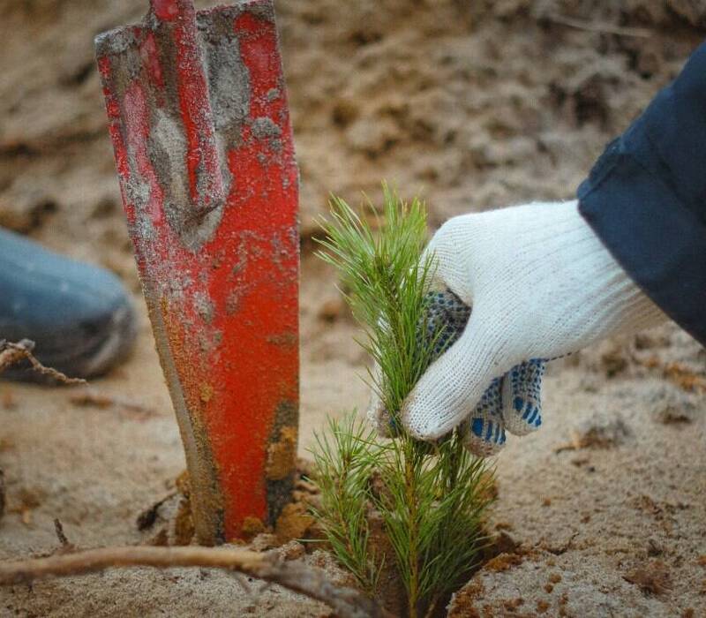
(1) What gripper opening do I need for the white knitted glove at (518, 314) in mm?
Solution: 84
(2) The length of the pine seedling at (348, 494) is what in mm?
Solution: 91
